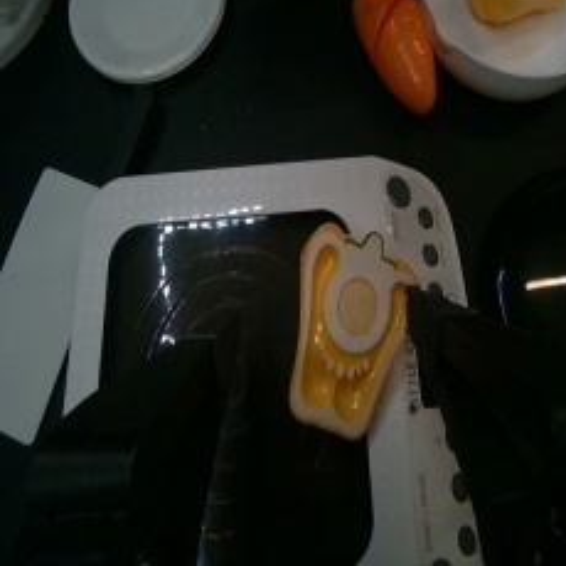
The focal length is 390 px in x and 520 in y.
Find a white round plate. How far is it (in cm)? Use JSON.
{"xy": [146, 3], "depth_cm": 26.8}
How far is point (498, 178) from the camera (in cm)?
23.4
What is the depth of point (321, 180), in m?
0.201
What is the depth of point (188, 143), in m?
0.242
